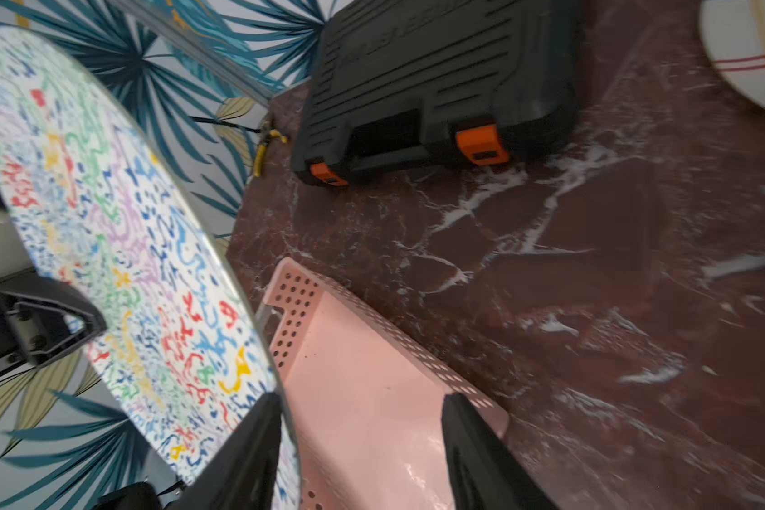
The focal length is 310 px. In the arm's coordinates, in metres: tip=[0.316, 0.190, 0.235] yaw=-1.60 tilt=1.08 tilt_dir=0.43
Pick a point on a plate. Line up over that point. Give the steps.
Plate: at (112, 230)
Where the gripper would land: (536, 399)
Gap right in the image ≈ -0.101 m
Gap up in the image ≈ 0.065 m
Image right, in the arm's axes = (cos(yaw), sin(yaw)) = (cos(-1.60), sin(-1.60)) = (-0.029, -1.000)
Image up, in the arm's axes = (-sin(yaw), cos(yaw)) = (1.000, -0.029)
Move = gap right × image right + gap up × image up = -0.101 × (-0.029, -1.000) + 0.065 × (1.000, -0.029) = (0.068, 0.099) m
Target = tip + move = (0.316, 0.190) + (0.068, 0.099) = (0.384, 0.289) m
Length of the move = √(0.068² + 0.099²) = 0.120 m
Lined up to begin with (within 0.02 m)? 0.120 ≥ 0.02, so no
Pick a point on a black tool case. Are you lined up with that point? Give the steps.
Black tool case: at (441, 68)
Where the gripper would land: (536, 399)
Gap right in the image ≈ -0.007 m
Gap up in the image ≈ 0.284 m
Image right, in the arm's axes = (cos(yaw), sin(yaw)) = (cos(-1.60), sin(-1.60)) = (-0.029, -1.000)
Image up, in the arm's axes = (-sin(yaw), cos(yaw)) = (1.000, -0.029)
Move = gap right × image right + gap up × image up = -0.007 × (-0.029, -1.000) + 0.284 × (1.000, -0.029) = (0.284, -0.001) m
Target = tip + move = (0.316, 0.190) + (0.284, -0.001) = (0.600, 0.189) m
Length of the move = √(0.284² + (-0.001)²) = 0.284 m
Lined up (within 0.02 m)? 0.284 ≥ 0.02, so no
